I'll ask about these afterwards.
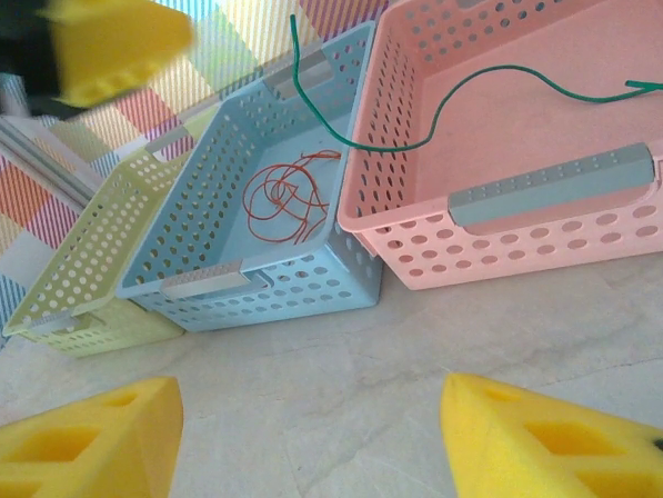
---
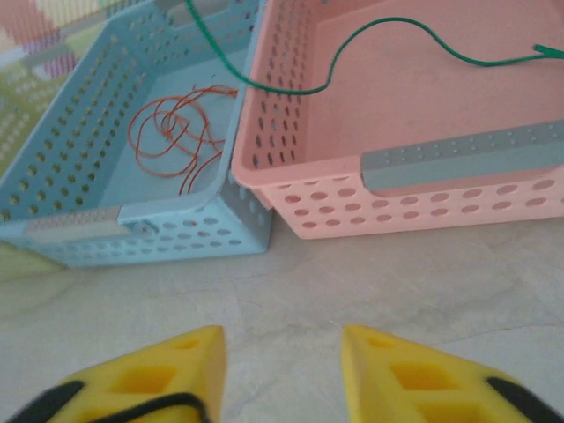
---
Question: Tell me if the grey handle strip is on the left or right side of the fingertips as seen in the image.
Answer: right

